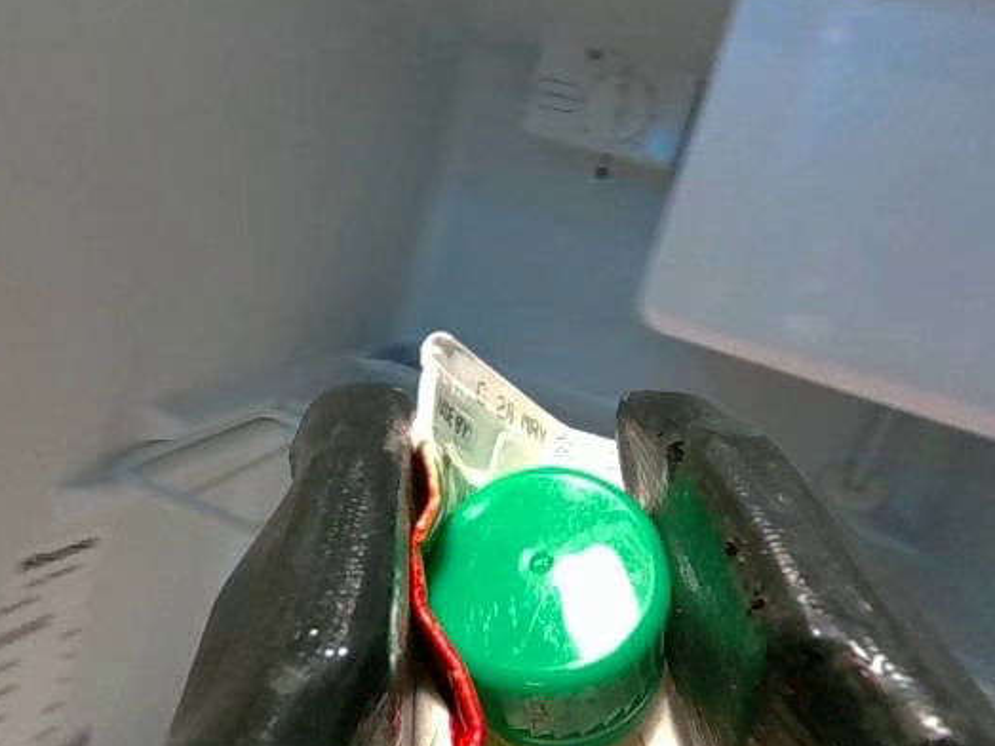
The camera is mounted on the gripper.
Jaw opening for the green cap at (x=550, y=609)? A rough figure will do. Reply in plain English.
Answer: I'd say 2 cm.
From this vantage point, how far off is the green cap at (x=550, y=609)? A rough figure will do. Reply in plain English.
Answer: I'd estimate 8 cm.
In this picture, how far from the camera is the white box at (x=881, y=185)? A rough figure will do. Reply in plain English.
Answer: That's 17 cm.
